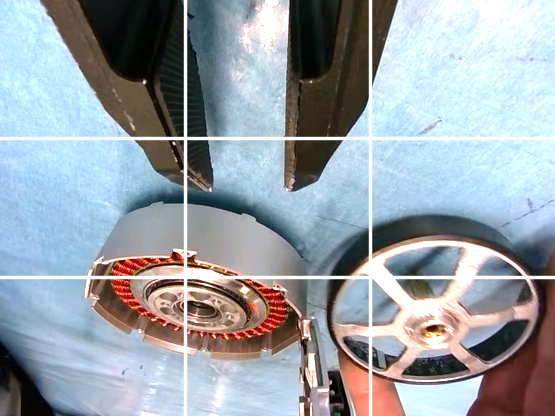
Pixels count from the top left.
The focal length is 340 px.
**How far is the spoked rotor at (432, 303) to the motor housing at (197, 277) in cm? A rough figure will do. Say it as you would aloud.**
Nine centimetres.

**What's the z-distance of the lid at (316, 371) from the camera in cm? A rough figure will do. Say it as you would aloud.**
Ten centimetres.

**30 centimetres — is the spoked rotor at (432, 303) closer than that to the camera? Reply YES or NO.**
YES.

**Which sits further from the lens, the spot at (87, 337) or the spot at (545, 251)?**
The spot at (87, 337).

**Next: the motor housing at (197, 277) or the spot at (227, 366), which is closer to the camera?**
The motor housing at (197, 277).

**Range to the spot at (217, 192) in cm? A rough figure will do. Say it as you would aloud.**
Fourteen centimetres.

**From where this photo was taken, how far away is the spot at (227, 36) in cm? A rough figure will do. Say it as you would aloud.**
Nine centimetres.

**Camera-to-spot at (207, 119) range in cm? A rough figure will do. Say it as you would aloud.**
Eleven centimetres.

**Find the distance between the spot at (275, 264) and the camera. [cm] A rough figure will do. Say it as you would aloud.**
Twelve centimetres.

